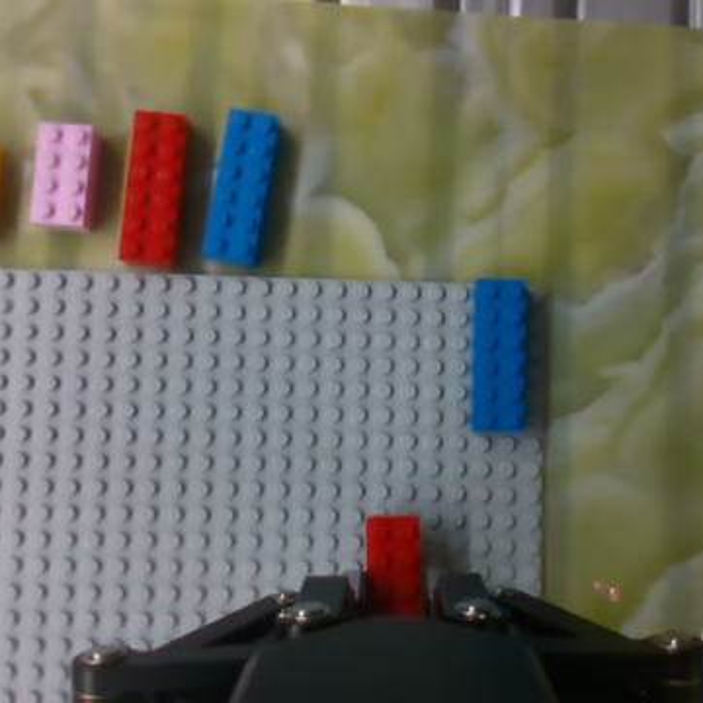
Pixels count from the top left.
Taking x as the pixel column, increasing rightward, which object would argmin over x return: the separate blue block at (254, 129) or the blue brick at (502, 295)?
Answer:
The separate blue block.
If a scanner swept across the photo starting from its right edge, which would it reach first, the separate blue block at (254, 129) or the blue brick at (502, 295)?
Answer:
The blue brick.
